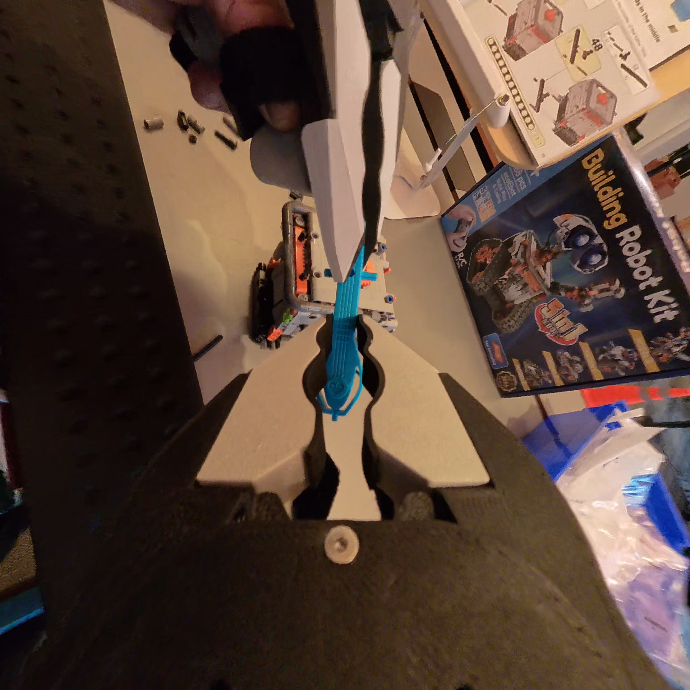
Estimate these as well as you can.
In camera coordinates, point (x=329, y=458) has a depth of 278 millimeters.
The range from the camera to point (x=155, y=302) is 225 millimeters.
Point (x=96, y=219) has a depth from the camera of 218 millimeters.
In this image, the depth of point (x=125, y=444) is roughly 191 millimeters.
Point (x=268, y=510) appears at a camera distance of 57 millimeters.
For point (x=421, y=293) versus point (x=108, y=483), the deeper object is point (x=421, y=293).
